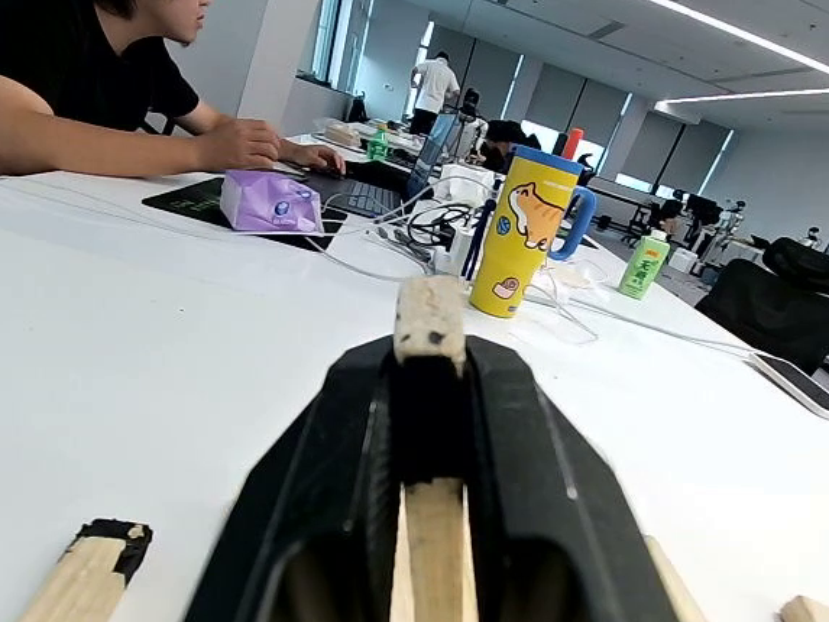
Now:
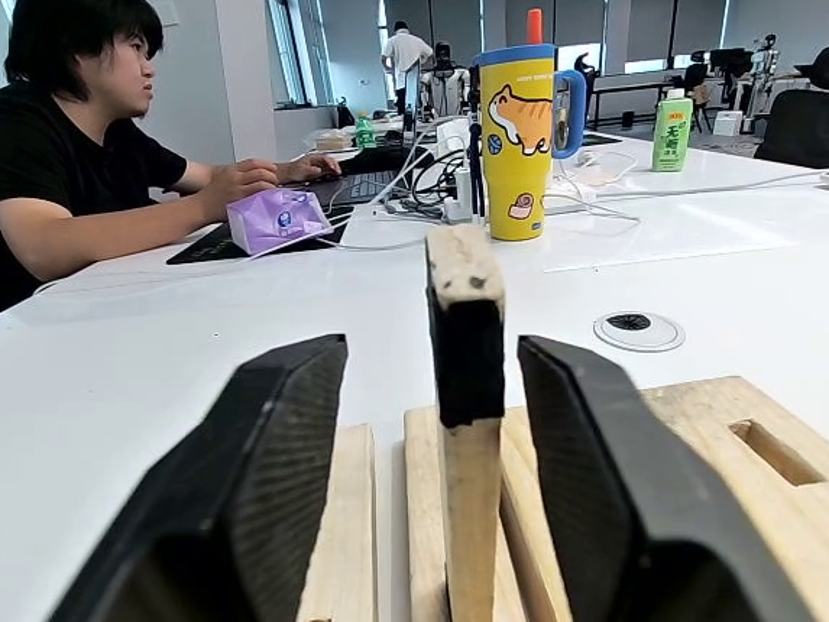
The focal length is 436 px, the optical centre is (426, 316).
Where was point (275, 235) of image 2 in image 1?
[267, 219]
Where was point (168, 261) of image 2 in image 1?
[144, 200]
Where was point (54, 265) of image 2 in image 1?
[13, 159]
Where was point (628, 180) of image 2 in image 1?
[596, 291]
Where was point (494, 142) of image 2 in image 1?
[503, 224]
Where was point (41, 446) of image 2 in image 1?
out of view
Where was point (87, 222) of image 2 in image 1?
[66, 126]
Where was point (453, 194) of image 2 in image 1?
[446, 245]
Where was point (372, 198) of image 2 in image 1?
[369, 216]
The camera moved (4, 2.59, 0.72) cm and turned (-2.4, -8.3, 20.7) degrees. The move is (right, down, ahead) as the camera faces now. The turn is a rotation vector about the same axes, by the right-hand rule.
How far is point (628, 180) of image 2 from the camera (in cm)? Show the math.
Match in image 1: (596, 291)
Lens distortion: small
With the camera's turn undone = (596, 291) rotated by (2.4, 8.3, -20.7) degrees = (648, 196)
Shift in x = 648 − 628 = 20 px
Pixels from centre = 648 − 426 = 222 px
Depth = (focal length × move right − pixels from centre × move ahead) ÷ shift = (436 × 4 − 222 × 0.72) ÷ 20 = (1744 − 159.84) ÷ 20 = 1584.16 ÷ 20 = 79.2 cm
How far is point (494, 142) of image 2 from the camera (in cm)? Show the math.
Match in image 1: (503, 224)
Lens distortion: small
With the camera's turn undone = (503, 224) rotated by (2.4, 8.3, -20.7) degrees = (527, 168)
Shift in x = 527 − 494 = 33 px
Pixels from centre = 527 − 426 = 101 px
Depth = (focal length × move right − pixels from centre × move ahead) ÷ shift = (436 × 4 − 101 × 0.72) ÷ 33 = (1744 − 72.72) ÷ 33 = 1671.28 ÷ 33 = 50.6 cm
